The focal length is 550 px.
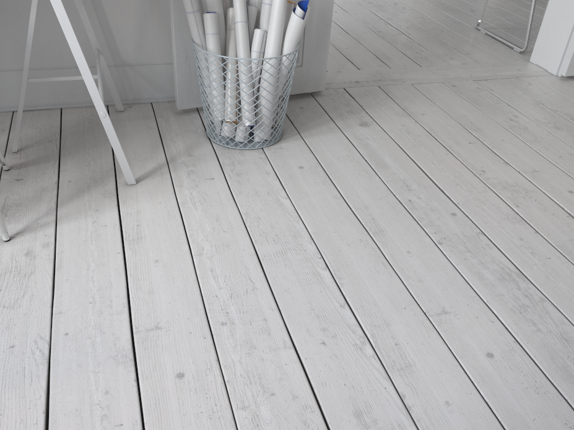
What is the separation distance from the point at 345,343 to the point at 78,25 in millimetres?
1558

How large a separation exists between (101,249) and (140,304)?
251 mm

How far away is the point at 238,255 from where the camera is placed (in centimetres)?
150

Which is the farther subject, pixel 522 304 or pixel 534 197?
pixel 534 197

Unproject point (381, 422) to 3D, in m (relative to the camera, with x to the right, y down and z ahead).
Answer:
(0.19, 0.42, 1.10)

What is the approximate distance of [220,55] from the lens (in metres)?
1.77

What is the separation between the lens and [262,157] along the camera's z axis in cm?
196

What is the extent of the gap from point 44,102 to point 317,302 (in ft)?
4.78

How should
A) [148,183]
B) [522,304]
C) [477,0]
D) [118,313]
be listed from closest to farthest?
[118,313]
[522,304]
[148,183]
[477,0]

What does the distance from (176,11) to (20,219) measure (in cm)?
92

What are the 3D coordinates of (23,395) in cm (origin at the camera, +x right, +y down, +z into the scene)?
(-53, 36, 110)

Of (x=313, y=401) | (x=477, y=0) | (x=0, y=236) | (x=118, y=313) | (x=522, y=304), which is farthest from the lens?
(x=477, y=0)

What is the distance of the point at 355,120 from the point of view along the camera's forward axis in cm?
226

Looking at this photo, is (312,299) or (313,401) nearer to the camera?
(313,401)

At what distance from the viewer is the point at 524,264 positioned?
1.54m

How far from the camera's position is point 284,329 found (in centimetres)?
128

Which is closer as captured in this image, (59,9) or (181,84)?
(59,9)

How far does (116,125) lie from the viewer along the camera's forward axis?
209 cm

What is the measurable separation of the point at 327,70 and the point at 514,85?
93 centimetres

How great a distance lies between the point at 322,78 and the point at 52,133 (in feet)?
3.67

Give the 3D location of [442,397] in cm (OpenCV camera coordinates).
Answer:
(33, 39, 116)

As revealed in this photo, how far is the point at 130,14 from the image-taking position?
81.7 inches

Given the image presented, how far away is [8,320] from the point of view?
49.6 inches
